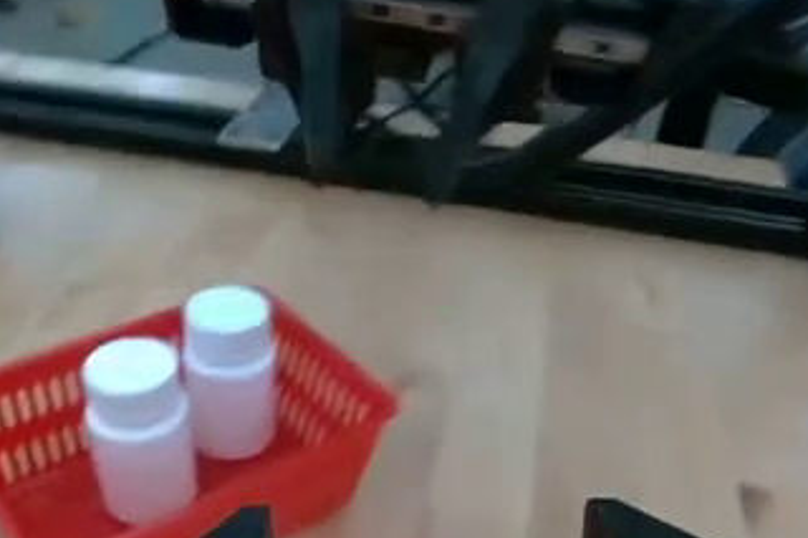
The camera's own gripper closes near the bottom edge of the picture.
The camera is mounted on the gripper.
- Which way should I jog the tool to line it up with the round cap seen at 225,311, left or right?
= left
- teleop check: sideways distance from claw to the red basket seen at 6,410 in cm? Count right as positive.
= -15.2
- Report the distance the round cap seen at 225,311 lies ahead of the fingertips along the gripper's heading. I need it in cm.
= 23.6
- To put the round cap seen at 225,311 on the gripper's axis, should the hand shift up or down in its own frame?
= down
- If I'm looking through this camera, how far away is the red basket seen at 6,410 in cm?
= 33.6
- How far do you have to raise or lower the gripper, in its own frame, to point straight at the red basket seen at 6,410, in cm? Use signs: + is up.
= -6.9
